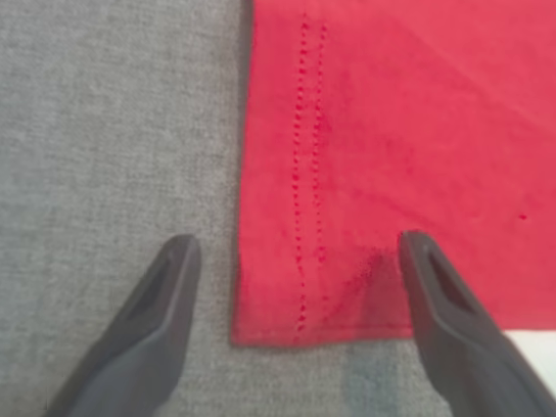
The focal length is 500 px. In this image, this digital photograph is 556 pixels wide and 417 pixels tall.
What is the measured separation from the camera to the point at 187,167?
0.361 ft

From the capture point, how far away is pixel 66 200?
101 mm

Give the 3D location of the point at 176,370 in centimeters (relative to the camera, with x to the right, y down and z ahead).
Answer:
(-1.7, 2.7, 8.5)

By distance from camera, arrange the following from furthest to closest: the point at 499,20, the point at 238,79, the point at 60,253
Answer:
the point at 499,20 > the point at 238,79 > the point at 60,253

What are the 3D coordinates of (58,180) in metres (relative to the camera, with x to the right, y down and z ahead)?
(-0.043, -0.006, 0.103)

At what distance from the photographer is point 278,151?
0.113 meters

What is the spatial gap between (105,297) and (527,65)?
0.133 meters

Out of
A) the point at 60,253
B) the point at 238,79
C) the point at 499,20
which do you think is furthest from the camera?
the point at 499,20

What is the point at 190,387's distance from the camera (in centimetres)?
9.4

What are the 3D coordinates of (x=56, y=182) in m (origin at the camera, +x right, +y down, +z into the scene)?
(-0.044, -0.005, 0.102)

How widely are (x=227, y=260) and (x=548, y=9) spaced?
14.1 centimetres

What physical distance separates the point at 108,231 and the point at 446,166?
0.258 ft

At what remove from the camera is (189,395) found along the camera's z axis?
0.308 ft

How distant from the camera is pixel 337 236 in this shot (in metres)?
0.107

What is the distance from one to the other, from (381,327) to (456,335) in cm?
3.1

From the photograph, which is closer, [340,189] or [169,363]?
[169,363]

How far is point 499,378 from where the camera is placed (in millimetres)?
67

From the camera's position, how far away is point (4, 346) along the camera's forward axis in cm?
9.0

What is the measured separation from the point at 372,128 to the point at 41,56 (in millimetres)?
76

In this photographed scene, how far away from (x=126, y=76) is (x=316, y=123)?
0.044 m

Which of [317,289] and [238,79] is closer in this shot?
[317,289]

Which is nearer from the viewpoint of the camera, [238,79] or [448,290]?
[448,290]

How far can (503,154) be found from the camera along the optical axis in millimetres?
126
